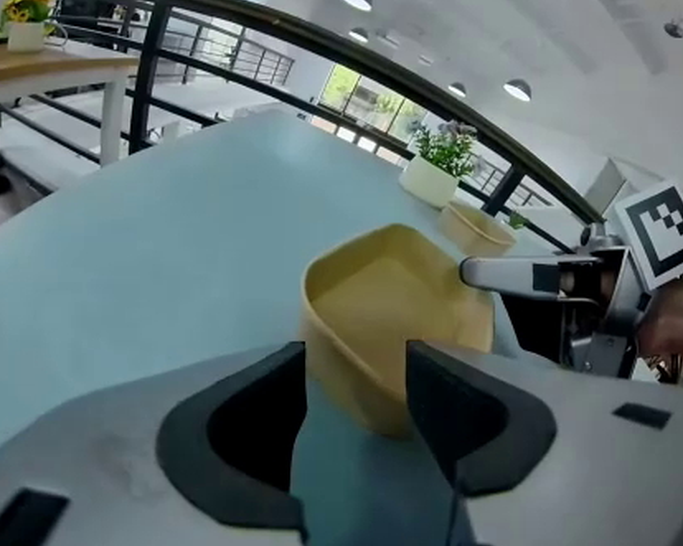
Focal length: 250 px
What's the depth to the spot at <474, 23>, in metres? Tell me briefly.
The z-distance from the camera to the spot at <474, 23> is 2.850m.
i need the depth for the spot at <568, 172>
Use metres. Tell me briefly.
The estimated depth of the spot at <568, 172> from the camera is 3.145m.
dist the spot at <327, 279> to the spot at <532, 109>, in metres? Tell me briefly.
The estimated distance from the spot at <532, 109> to the spot at <327, 279> is 6.094m.
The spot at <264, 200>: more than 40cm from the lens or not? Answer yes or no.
No
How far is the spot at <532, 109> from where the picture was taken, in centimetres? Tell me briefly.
Measured from the camera, the spot at <532, 109> is 356.1cm away.
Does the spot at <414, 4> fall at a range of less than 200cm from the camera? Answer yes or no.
No
